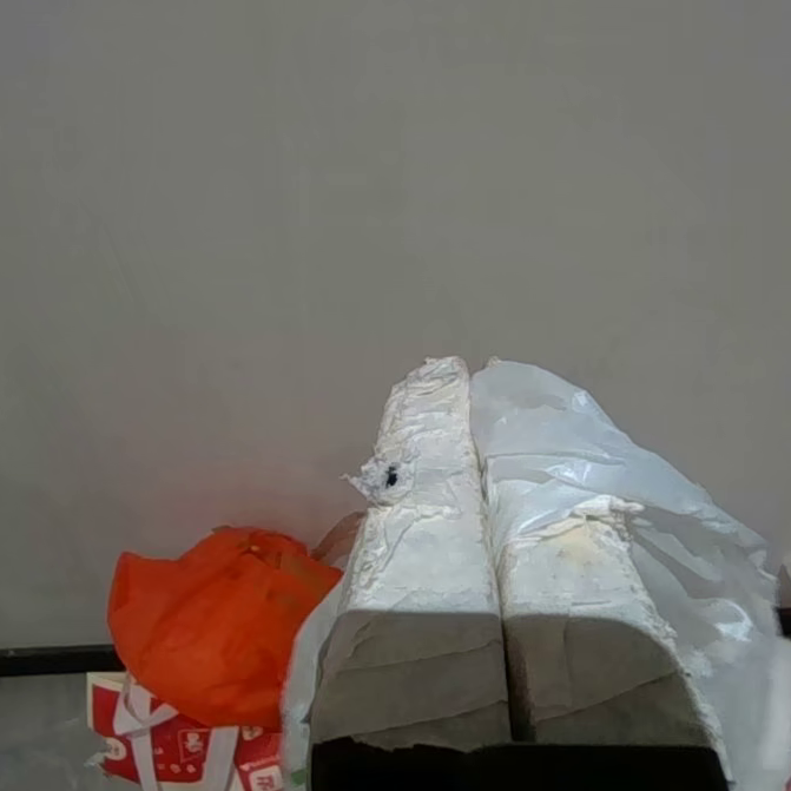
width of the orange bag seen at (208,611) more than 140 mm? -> Yes
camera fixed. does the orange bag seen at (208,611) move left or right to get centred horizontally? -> Right
